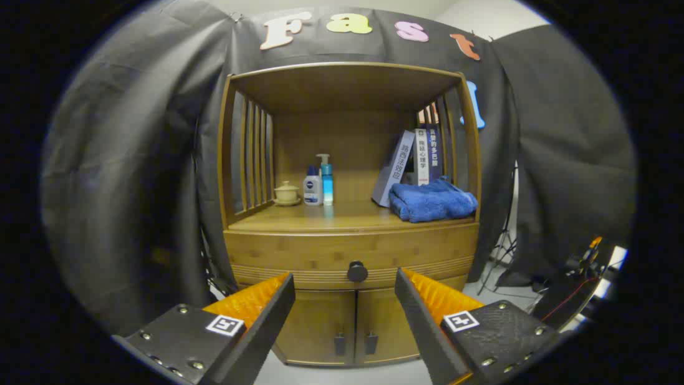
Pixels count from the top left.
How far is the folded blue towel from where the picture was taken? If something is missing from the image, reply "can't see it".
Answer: 14.7 inches
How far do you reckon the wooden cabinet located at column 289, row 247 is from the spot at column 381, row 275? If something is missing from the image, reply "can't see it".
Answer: 7.5 inches
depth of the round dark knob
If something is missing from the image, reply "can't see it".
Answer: 13.0 inches
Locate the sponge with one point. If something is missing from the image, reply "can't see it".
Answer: can't see it
